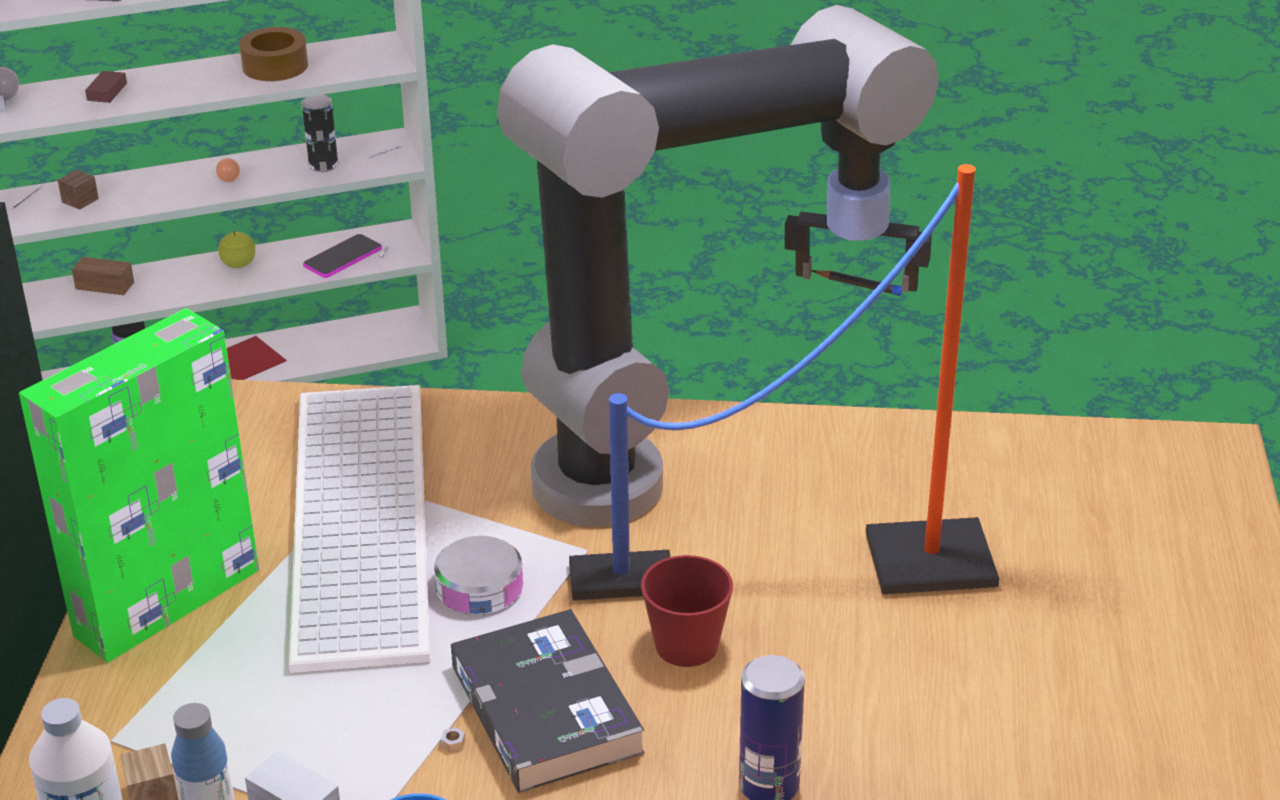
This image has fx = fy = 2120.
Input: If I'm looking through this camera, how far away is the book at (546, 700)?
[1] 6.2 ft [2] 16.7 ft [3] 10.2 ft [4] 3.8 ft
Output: 1
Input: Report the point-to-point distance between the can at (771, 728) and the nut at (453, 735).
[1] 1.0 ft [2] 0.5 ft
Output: 1
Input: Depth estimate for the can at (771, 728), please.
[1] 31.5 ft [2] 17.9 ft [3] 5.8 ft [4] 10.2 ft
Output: 3
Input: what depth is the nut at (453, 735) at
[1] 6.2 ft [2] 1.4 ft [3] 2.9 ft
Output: 1
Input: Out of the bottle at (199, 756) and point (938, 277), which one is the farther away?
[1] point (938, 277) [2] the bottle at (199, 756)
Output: 1
